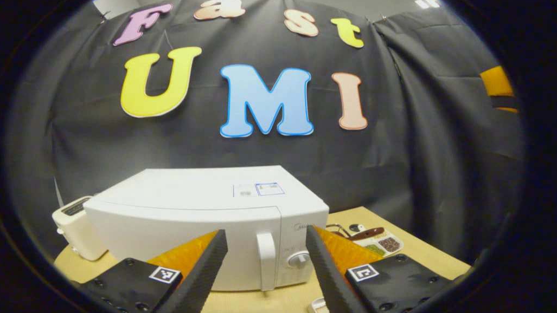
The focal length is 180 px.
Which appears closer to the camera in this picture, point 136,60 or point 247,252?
point 247,252

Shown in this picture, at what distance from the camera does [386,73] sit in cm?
75.8

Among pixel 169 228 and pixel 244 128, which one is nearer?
pixel 169 228

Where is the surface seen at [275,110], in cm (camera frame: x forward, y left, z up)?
(62.9, 1.1, 19.7)

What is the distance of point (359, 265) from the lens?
0.08 m

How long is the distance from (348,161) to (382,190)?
28.6 cm

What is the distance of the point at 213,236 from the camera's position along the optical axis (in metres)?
0.14

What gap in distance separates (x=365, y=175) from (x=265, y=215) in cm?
66.9

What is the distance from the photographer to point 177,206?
0.22 metres

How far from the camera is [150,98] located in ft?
1.53

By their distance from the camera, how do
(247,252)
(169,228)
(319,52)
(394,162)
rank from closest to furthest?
(169,228)
(247,252)
(319,52)
(394,162)

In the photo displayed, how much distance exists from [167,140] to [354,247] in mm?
619

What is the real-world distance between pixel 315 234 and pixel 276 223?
0.326ft

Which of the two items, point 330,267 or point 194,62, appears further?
point 194,62

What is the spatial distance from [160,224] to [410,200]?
109.5cm

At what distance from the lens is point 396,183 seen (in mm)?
764

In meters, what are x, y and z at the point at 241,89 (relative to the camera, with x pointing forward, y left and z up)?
(0.585, 0.133, 0.280)

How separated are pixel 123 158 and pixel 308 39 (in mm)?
986

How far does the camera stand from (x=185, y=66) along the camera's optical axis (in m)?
0.50

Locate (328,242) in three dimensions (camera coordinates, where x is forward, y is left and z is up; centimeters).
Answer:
(12.5, -4.4, -8.2)

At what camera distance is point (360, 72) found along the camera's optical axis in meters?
0.73

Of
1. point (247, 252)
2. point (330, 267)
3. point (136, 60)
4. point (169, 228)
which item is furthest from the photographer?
point (136, 60)

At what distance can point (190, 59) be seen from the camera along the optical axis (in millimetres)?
503
